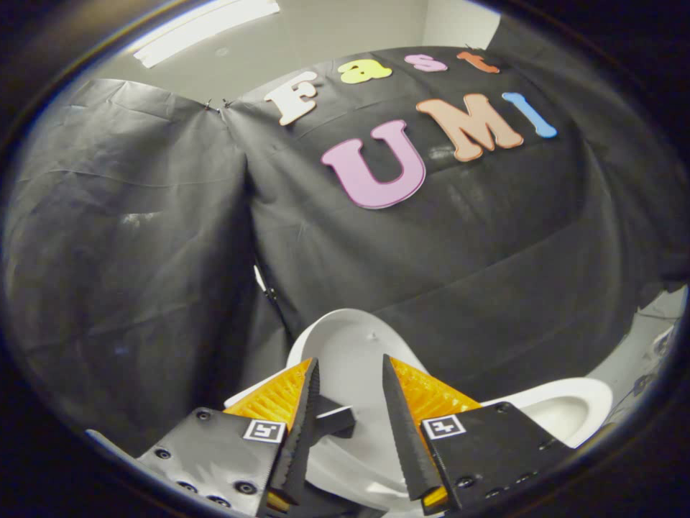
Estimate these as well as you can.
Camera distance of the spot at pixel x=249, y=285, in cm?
65.7 cm.

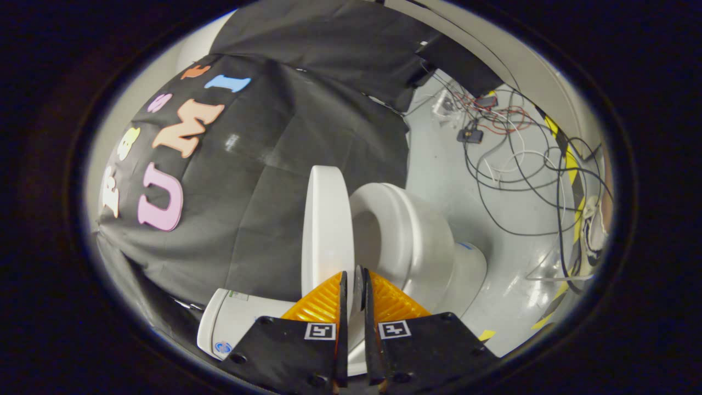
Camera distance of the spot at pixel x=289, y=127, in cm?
72.7 cm.

